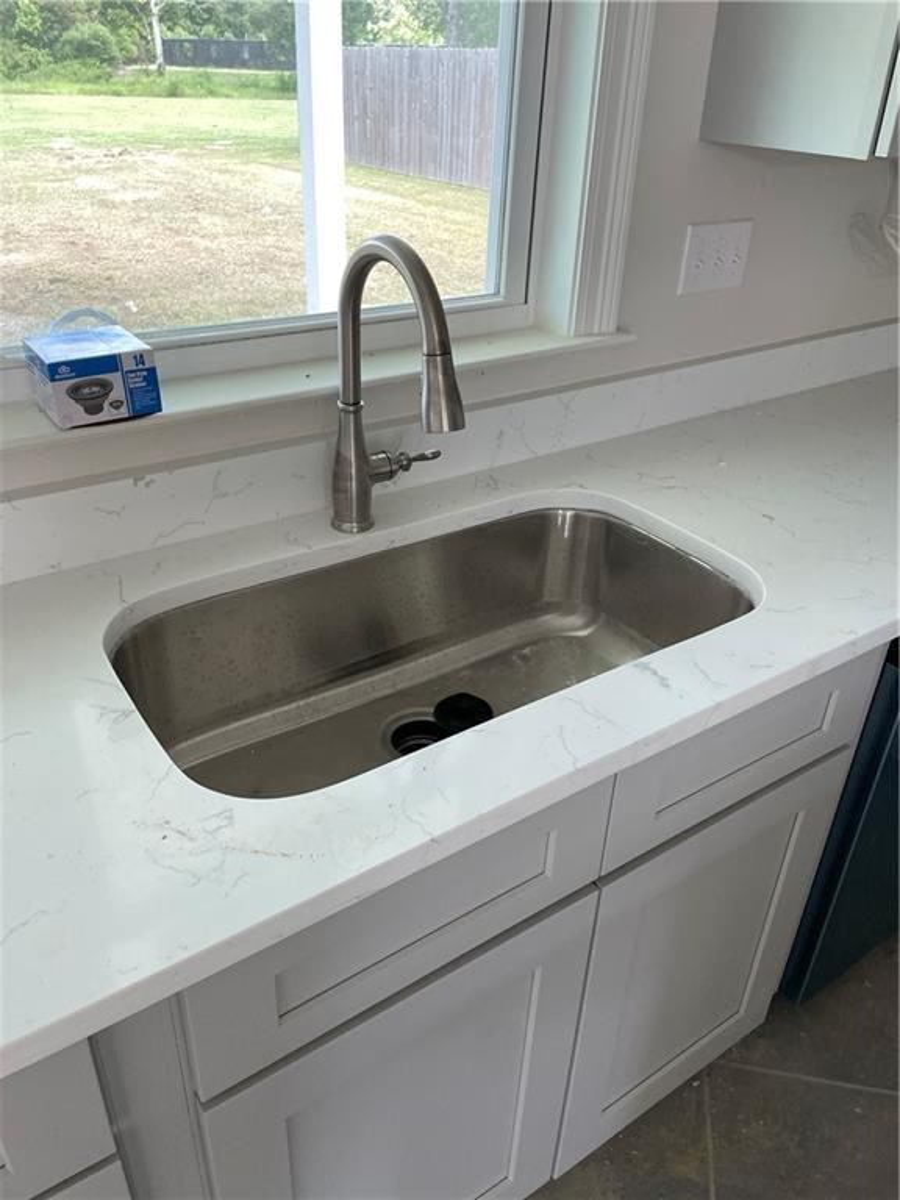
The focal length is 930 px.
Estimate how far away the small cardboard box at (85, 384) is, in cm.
98.3
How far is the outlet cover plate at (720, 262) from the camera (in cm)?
149.4
